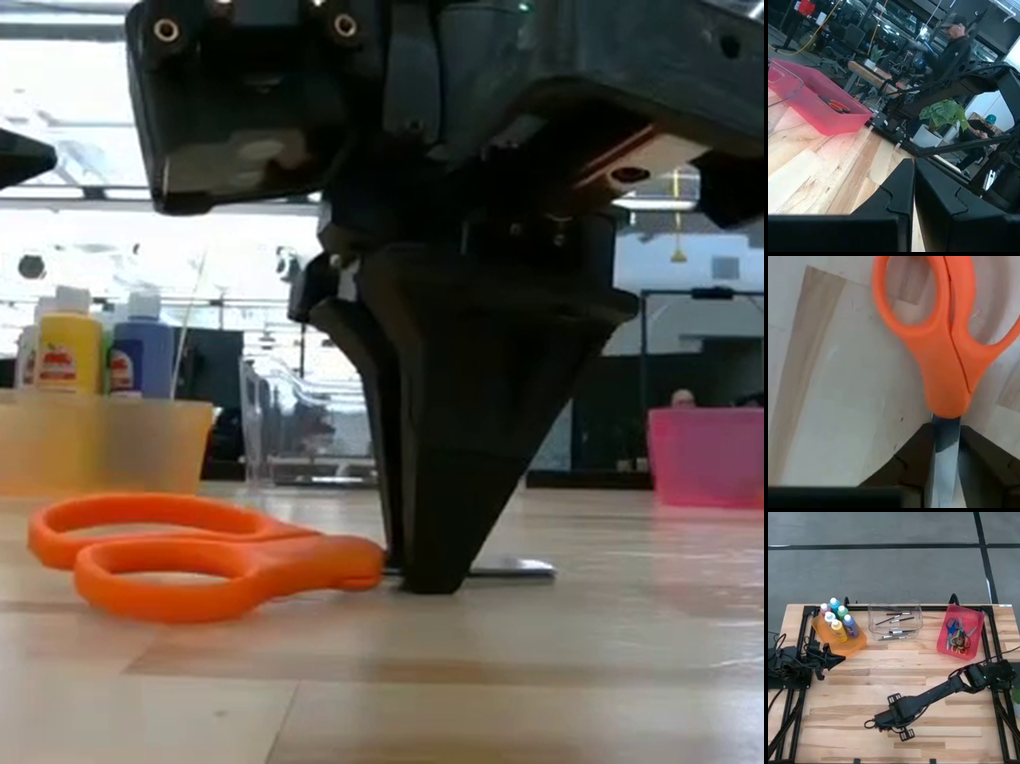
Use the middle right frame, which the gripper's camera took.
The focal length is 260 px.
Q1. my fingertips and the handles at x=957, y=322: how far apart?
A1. 51 mm

